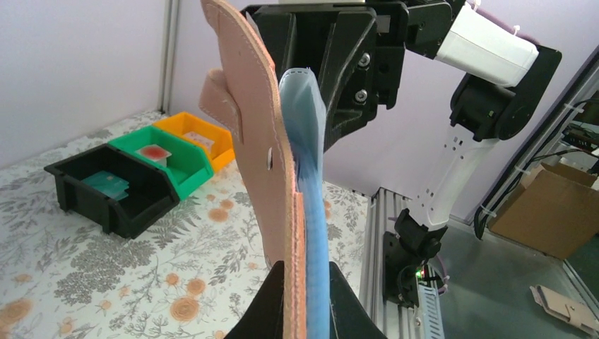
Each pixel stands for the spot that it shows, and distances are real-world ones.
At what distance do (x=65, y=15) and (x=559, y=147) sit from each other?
1132mm

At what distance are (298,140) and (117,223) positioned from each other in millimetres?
521

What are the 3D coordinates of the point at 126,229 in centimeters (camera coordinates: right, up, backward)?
(-28.9, -10.0, -50.2)

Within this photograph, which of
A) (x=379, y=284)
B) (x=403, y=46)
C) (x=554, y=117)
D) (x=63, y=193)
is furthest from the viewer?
(x=554, y=117)

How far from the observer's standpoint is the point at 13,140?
1.852 ft

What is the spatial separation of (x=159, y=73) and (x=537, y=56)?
0.894 meters

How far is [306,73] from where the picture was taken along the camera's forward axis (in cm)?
9.3

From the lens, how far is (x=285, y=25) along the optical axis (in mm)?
160

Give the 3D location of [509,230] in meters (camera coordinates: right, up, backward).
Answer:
(0.610, -0.181, -0.884)

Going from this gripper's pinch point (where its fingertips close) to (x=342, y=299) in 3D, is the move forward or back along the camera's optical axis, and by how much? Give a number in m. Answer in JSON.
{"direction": "back", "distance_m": 0.028}

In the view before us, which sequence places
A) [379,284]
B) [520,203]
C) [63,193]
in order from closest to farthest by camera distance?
[63,193]
[379,284]
[520,203]

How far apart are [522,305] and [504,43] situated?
61.9 cm

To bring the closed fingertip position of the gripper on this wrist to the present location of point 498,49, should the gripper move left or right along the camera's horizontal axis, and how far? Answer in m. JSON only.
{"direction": "right", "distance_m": 0.224}

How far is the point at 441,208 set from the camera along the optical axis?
53.5 cm

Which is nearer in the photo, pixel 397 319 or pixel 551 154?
pixel 397 319

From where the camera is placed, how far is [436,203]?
1.744ft

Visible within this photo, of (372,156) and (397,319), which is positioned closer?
(397,319)

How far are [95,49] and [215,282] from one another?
56.2 cm

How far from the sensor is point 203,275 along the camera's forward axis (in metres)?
0.507

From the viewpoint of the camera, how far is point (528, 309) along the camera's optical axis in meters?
0.672

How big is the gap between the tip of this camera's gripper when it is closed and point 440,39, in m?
0.275

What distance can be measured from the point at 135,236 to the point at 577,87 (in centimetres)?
96.9

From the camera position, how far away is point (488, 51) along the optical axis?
0.341 meters

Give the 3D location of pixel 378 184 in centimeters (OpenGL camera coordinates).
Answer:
(23.8, -4.9, -93.3)

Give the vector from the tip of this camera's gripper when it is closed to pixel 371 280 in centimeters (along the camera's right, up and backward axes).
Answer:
(14.0, -19.1, -51.7)

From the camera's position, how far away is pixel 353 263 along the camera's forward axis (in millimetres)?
638

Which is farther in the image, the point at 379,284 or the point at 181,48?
the point at 181,48
